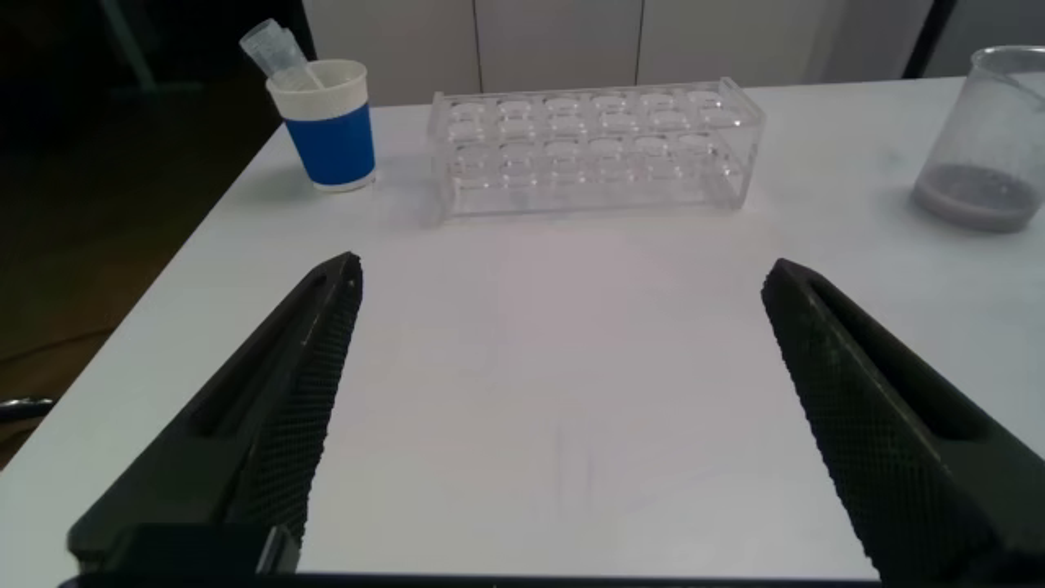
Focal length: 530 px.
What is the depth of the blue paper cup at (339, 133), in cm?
42.1
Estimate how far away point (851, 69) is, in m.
1.227
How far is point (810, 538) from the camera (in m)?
0.218
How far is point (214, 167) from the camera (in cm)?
220.4
